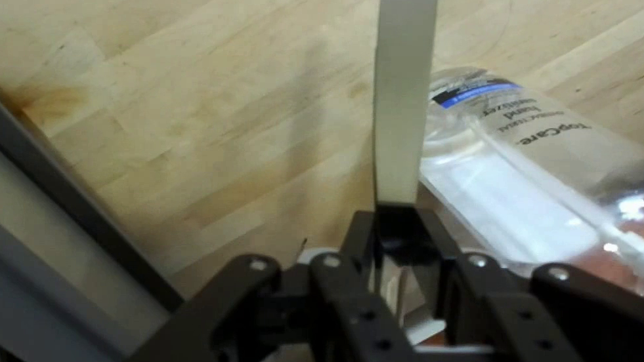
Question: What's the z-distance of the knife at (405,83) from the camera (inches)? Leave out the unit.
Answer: 5.7

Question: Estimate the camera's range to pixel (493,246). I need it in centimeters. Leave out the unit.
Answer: 27.7

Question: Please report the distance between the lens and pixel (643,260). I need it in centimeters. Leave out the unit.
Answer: 22.0

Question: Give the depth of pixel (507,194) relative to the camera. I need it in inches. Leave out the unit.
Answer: 11.3

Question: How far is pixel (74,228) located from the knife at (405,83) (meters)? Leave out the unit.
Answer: 0.215

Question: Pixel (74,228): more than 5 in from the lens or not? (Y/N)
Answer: Y

